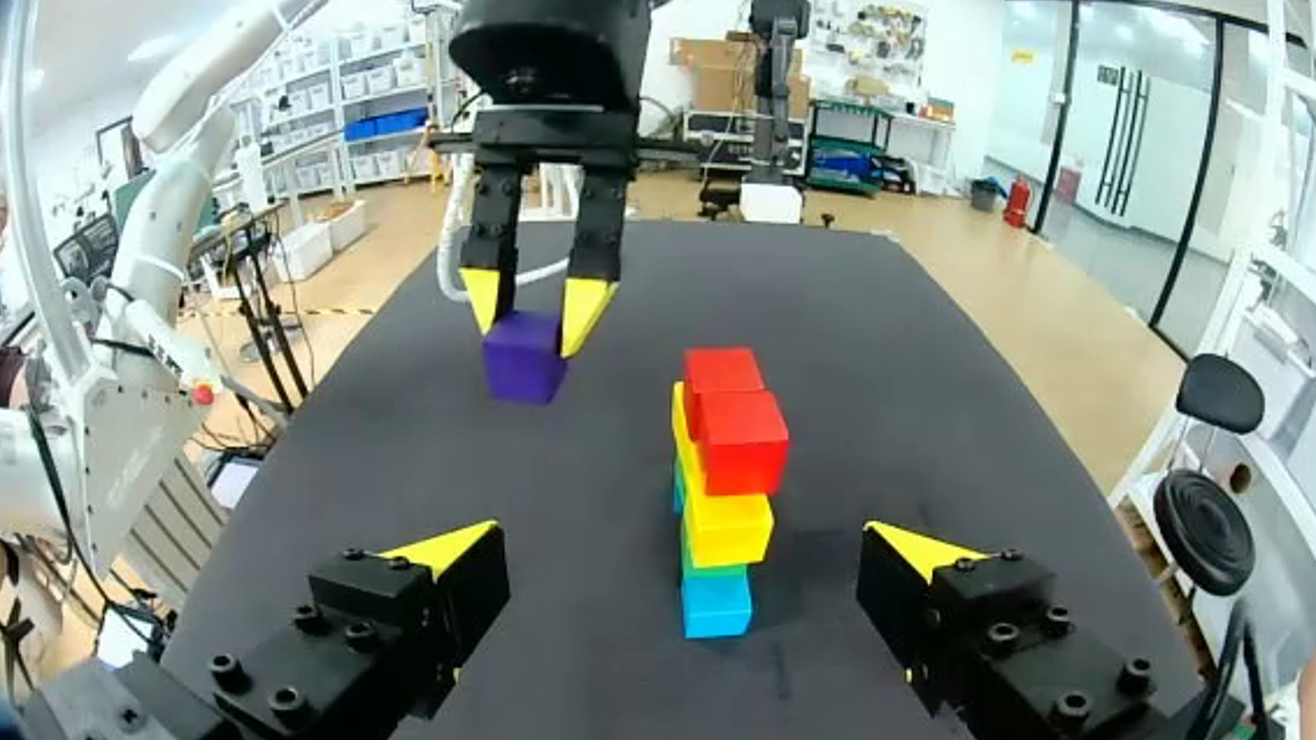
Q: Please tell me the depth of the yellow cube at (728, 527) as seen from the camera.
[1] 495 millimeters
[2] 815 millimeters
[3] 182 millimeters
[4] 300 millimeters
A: [3] 182 millimeters
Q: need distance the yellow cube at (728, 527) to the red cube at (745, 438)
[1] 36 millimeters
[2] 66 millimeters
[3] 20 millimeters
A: [1] 36 millimeters
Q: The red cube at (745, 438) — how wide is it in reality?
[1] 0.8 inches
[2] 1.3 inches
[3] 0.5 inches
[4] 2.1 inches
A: [2] 1.3 inches
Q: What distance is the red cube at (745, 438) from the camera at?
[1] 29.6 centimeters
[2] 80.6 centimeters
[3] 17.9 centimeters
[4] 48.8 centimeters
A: [3] 17.9 centimeters
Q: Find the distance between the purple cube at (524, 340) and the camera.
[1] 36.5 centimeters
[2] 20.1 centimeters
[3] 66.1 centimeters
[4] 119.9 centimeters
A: [2] 20.1 centimeters
